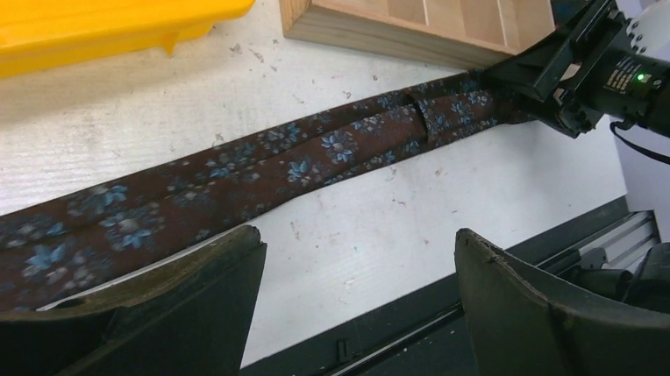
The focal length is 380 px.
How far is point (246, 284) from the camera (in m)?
0.129
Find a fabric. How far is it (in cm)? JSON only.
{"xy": [78, 239], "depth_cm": 20.2}
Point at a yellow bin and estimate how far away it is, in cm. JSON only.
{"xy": [75, 19], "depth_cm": 16.7}
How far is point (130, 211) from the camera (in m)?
0.218
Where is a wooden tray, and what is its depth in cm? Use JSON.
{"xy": [460, 22], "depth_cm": 42.2}
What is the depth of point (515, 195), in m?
0.443
